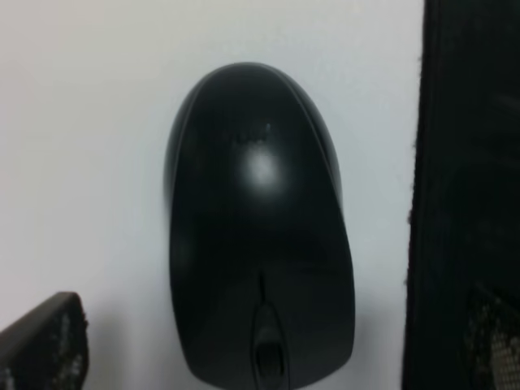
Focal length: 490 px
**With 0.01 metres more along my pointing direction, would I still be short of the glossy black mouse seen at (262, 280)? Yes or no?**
Yes.

